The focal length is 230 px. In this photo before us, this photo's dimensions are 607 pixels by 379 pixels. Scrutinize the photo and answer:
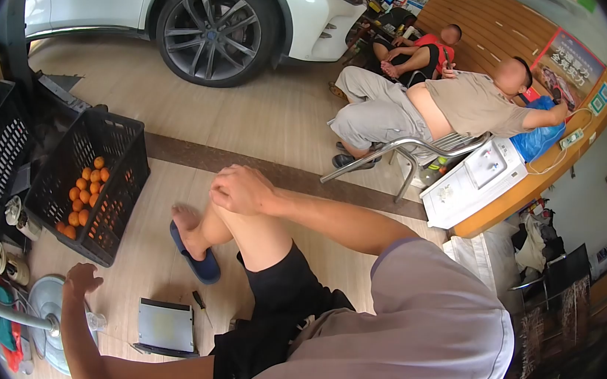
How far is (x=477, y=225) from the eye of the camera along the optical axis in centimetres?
123.1

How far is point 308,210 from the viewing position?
0.391 m

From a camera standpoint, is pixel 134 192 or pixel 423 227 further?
pixel 423 227

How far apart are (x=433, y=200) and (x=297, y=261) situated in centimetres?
129.4

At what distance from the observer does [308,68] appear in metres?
1.740

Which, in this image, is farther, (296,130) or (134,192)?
(296,130)

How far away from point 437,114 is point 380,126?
0.324 meters

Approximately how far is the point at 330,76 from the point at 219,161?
139.2 centimetres

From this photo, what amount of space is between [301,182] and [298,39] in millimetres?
773

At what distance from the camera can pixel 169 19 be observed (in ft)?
2.556

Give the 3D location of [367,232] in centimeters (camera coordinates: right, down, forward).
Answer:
(10.8, 7.3, 36.8)

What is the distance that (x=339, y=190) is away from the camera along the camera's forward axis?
1222mm

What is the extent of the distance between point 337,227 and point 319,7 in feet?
3.549

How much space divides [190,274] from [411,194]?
4.633 ft

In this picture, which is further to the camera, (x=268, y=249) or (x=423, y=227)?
(x=423, y=227)

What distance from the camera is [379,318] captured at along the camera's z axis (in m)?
0.261

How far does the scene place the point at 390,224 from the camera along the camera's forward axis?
367 millimetres

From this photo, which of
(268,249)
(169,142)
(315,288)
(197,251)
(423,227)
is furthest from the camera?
(423,227)

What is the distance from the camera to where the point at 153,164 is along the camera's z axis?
0.834 meters

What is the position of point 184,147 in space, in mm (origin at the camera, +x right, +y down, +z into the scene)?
(-572, -202, 969)

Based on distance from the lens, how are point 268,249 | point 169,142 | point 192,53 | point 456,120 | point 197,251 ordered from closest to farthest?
point 268,249, point 197,251, point 456,120, point 169,142, point 192,53

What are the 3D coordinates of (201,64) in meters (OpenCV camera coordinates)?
(-0.593, -0.730, 1.086)

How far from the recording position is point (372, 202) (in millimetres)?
1316
